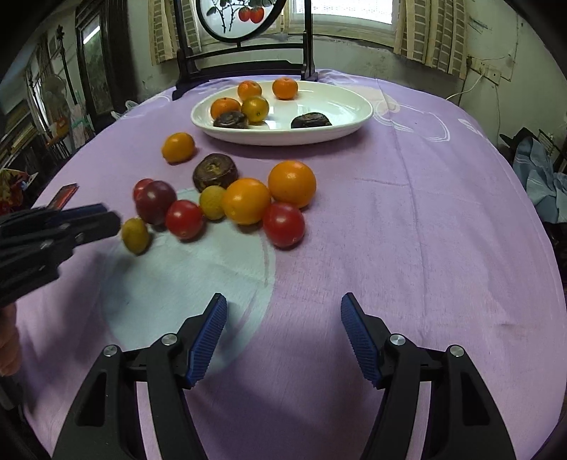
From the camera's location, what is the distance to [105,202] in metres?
0.198

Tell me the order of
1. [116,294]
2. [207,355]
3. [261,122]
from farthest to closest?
1. [261,122]
2. [116,294]
3. [207,355]

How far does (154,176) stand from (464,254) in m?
0.326

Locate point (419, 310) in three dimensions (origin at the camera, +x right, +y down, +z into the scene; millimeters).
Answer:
(89, 45, 119)

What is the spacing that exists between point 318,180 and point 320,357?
0.492ft

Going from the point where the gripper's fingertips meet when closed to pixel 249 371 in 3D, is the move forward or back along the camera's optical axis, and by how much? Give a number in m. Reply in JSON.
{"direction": "back", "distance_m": 0.024}

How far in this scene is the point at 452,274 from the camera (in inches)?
5.11

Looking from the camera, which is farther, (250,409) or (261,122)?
(261,122)

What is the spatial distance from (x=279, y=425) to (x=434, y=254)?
0.525 ft

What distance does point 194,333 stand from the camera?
7.5cm

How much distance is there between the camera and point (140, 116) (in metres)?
0.365

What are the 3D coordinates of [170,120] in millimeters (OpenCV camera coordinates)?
(-213, -227, 321)

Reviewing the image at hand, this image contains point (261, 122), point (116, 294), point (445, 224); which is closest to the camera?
point (116, 294)

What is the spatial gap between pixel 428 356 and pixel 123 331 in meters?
0.179

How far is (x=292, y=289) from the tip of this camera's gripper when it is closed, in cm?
0.9

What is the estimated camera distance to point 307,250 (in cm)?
15.2

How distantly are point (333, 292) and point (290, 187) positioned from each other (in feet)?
0.259

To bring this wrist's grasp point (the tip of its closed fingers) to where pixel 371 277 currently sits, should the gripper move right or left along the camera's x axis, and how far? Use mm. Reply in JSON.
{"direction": "right", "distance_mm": 57}

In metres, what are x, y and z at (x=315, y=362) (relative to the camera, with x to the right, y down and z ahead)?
(0.017, 0.067, 0.107)

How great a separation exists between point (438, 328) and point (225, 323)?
13.8 centimetres

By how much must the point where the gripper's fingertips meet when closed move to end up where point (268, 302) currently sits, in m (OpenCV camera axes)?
(-0.011, 0.001, 0.001)

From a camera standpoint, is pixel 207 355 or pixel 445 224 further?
pixel 445 224

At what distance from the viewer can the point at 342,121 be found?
0.262 m

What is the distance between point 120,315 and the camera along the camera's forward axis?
12.1cm

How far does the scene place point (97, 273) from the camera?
14.2 centimetres

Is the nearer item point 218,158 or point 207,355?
point 207,355

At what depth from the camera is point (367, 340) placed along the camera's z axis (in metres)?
0.076
